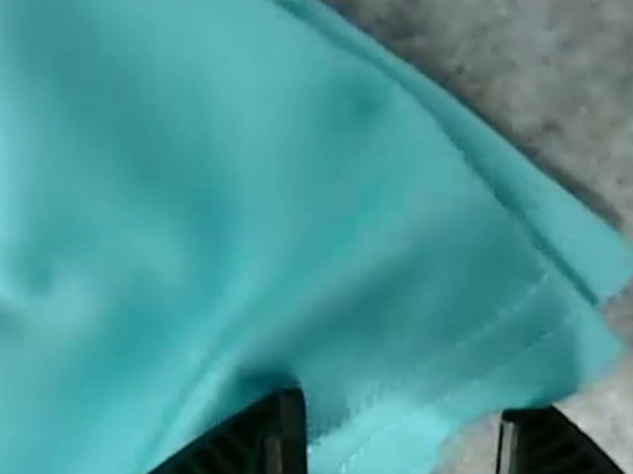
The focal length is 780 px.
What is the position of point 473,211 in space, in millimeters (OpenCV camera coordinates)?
(23, -4, 114)

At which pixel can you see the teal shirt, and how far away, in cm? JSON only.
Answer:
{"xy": [97, 175], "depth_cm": 11.9}

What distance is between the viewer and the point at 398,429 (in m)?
0.127

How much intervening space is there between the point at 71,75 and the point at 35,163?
15 millimetres

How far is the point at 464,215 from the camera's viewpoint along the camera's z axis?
0.114 metres

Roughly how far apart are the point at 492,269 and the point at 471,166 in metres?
0.016

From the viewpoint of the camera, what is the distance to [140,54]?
11.3cm

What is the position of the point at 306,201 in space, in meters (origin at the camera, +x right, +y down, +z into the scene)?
(-0.001, -0.005, 0.118)

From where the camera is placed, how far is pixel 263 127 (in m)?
0.114

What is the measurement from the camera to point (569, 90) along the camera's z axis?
11.2 centimetres

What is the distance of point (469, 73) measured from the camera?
111mm

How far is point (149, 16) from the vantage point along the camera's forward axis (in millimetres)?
111

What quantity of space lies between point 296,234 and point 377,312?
0.058ft

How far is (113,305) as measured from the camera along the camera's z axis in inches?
5.03

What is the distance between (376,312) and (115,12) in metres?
0.057
